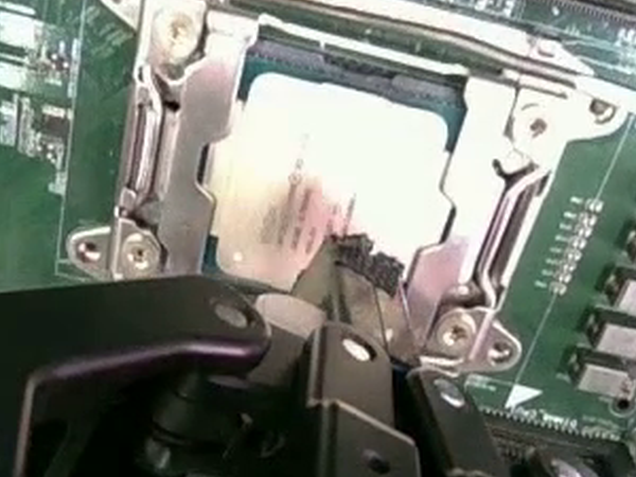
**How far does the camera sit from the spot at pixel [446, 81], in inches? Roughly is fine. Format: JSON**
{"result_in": 6}

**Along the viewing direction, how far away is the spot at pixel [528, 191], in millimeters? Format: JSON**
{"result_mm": 170}

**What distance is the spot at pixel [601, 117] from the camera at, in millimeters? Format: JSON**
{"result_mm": 167}

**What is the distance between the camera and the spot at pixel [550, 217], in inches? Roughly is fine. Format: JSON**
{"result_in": 7}

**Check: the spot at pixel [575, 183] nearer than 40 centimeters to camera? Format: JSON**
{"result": true}

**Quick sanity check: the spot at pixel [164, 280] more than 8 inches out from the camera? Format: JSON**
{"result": false}

